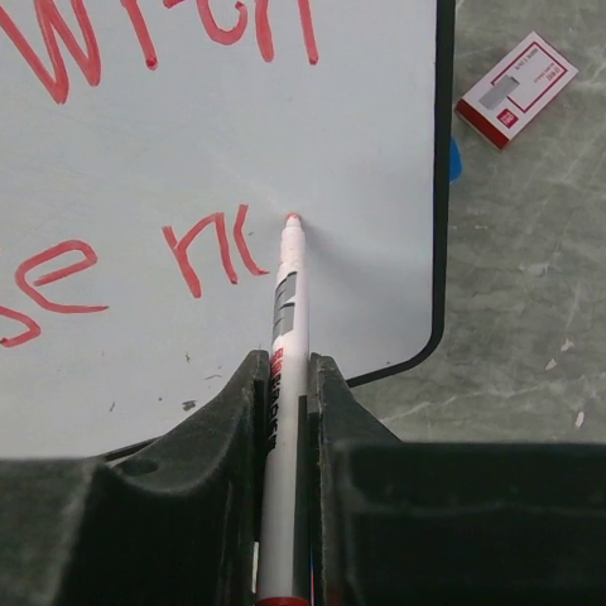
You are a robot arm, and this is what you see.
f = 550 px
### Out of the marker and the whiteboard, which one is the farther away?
the whiteboard

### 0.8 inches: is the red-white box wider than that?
yes

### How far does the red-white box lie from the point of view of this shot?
12.4 inches

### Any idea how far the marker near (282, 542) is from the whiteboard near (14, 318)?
5.3 inches

